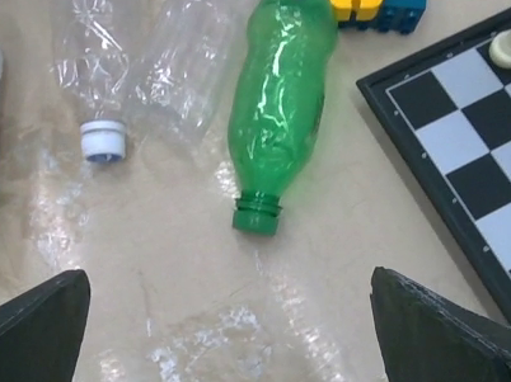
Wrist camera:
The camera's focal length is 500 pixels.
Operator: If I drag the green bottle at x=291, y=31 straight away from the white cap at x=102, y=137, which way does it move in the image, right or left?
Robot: Right
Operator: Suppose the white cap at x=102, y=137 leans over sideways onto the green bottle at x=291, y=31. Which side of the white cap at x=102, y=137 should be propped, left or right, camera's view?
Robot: Right
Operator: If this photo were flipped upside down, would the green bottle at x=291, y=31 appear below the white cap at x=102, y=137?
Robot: Yes
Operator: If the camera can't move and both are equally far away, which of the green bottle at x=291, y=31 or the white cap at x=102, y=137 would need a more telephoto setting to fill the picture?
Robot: The white cap
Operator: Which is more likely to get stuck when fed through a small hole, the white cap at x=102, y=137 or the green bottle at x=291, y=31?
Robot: The green bottle
